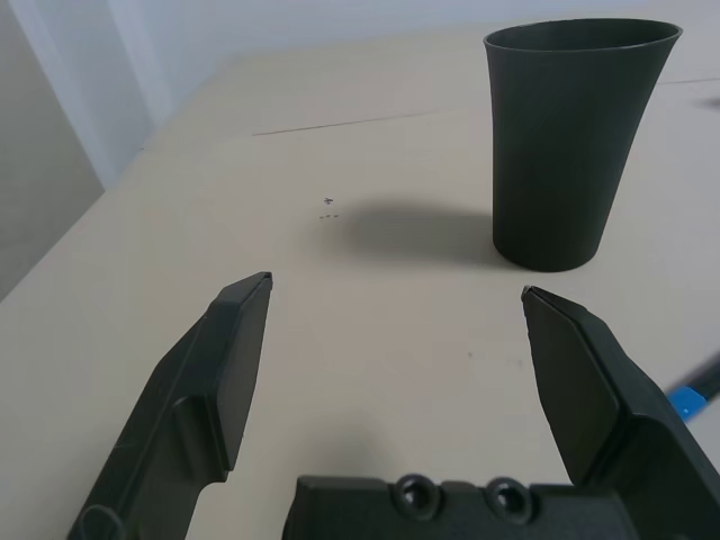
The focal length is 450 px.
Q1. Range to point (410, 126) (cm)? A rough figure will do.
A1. About 49 centimetres from the camera.

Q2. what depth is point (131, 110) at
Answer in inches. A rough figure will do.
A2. Roughly 37 inches from the viewpoint.

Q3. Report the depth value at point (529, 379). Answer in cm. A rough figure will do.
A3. I'd say 21 centimetres.

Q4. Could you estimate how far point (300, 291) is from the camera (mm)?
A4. About 291 millimetres from the camera.

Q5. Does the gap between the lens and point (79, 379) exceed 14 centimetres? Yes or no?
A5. yes

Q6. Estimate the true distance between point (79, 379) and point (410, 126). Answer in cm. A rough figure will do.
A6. They're about 40 centimetres apart.

